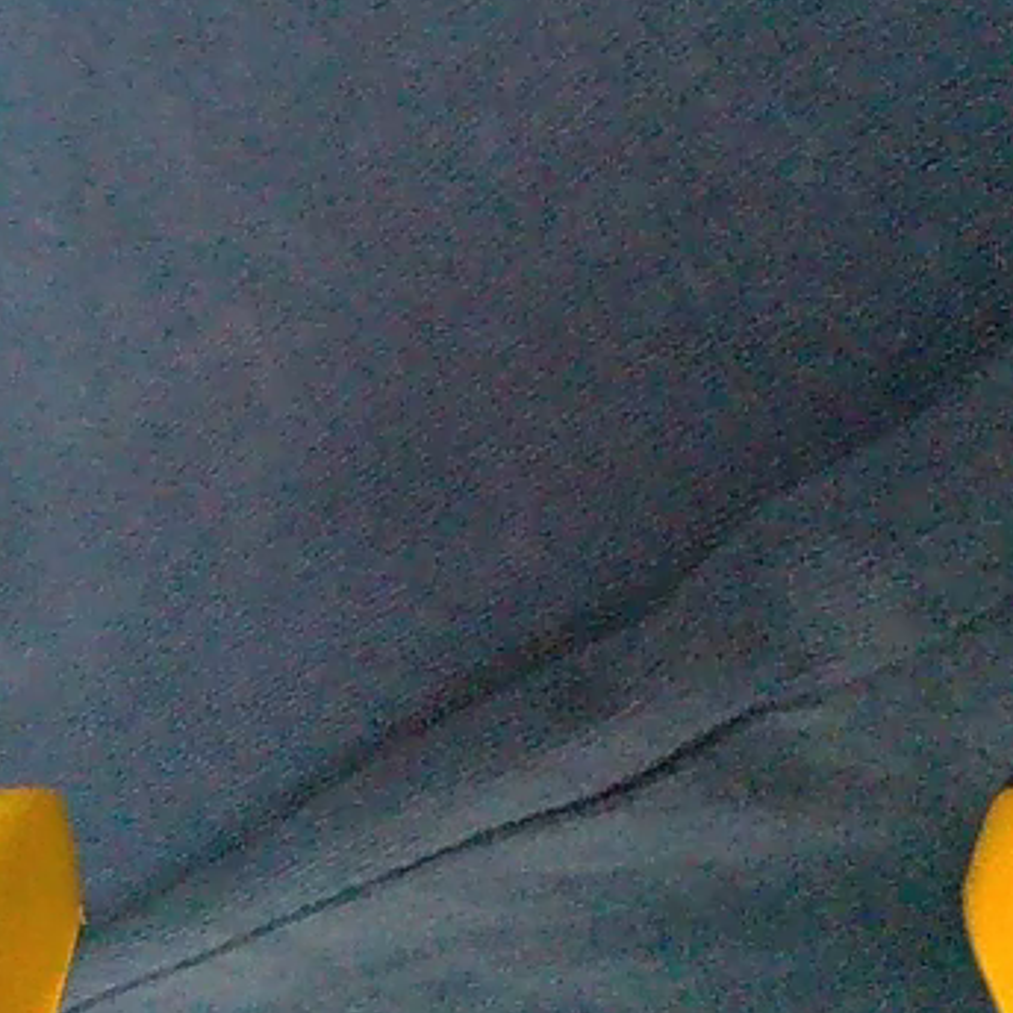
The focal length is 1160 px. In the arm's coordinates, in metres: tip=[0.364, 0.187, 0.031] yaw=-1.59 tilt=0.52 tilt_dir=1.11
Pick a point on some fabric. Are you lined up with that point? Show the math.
Fabric: pixel (454, 157)
Spot straight below the gripper: (596, 767)
Gap right in the image ≈ -0.014 m
Gap up in the image ≈ 0.054 m
Image right, in the arm's axes = (cos(yaw), sin(yaw)) = (cos(-1.59), sin(-1.59)) = (-0.019, -1.000)
Image up, in the arm's axes = (-sin(yaw), cos(yaw)) = (1.000, -0.019)
Move = gap right × image right + gap up × image up = -0.014 × (-0.019, -1.000) + 0.054 × (1.000, -0.019) = (0.054, 0.013) m
Goal = tip + move = (0.364, 0.187) + (0.054, 0.013) = (0.418, 0.200) m
Length of the move = √(0.054² + 0.013²) = 0.056 m
Lined up (within 0.02 m)? 0.056 ≥ 0.02, so no
